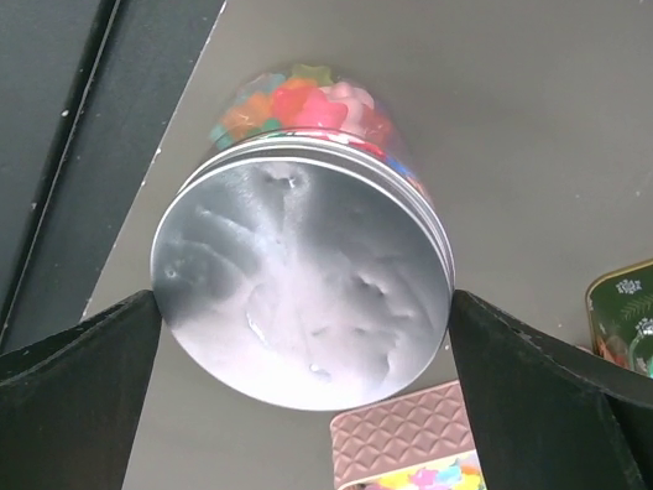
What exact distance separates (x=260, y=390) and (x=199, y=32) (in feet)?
0.47

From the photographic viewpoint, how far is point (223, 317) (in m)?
0.14

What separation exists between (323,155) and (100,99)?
14.3cm

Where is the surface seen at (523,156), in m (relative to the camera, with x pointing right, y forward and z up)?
(0.093, 0.228, 0.042)

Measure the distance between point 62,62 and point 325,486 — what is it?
0.33 m

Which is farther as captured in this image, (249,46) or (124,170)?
(124,170)

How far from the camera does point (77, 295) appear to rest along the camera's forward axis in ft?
0.89

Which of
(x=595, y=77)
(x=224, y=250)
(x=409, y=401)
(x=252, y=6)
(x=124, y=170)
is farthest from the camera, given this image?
(x=409, y=401)

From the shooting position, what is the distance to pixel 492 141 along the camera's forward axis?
22.4 cm

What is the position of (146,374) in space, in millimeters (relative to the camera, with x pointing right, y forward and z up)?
(-50, 134, -36)

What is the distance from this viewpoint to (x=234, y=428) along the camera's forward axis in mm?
325

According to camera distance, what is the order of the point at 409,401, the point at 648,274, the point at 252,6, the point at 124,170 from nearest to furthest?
1. the point at 252,6
2. the point at 124,170
3. the point at 648,274
4. the point at 409,401

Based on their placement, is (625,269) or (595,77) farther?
(625,269)

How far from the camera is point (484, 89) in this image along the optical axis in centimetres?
21.1

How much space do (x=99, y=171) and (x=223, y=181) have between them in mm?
139

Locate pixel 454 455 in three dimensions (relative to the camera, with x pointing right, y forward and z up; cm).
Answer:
(7.0, 26.6, -11.5)

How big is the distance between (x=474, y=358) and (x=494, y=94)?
0.431 feet

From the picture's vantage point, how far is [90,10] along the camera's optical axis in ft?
0.61

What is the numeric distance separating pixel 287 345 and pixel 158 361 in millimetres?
179

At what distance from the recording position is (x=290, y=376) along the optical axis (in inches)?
5.71

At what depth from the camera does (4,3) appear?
0.18 metres

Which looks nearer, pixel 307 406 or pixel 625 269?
pixel 307 406

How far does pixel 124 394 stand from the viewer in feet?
0.39
